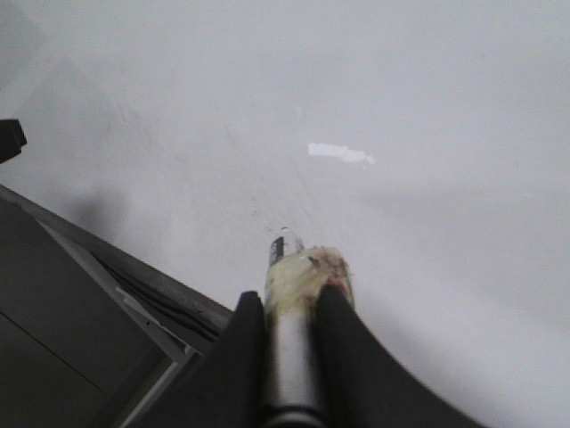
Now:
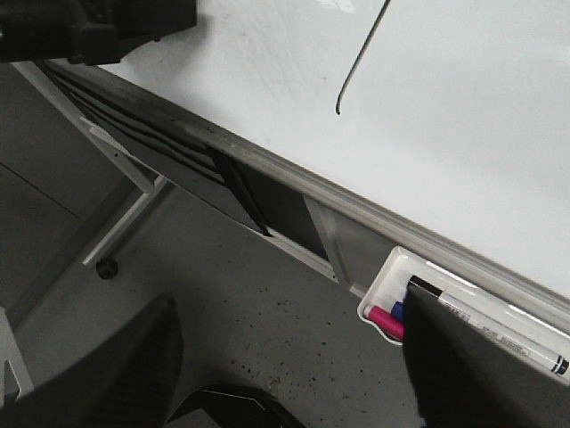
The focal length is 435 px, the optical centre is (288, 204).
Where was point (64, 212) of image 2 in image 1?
[90, 387]
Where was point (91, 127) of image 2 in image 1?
[125, 297]
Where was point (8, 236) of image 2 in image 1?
[31, 417]
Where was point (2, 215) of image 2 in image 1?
[27, 393]
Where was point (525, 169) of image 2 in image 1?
out of view
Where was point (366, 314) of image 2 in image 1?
out of view
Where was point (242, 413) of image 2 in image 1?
out of view
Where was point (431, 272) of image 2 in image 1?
out of view
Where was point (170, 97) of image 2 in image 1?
[197, 286]
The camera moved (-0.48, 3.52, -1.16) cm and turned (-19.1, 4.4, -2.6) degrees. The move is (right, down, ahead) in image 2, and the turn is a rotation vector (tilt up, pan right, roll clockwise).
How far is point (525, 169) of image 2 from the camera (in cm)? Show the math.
In image 1: out of view, so can't triangulate
Estimated depth ≈ 23.8 cm
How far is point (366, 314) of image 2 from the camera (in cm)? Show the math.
In image 1: out of view, so can't triangulate
Estimated depth ≈ 42.6 cm
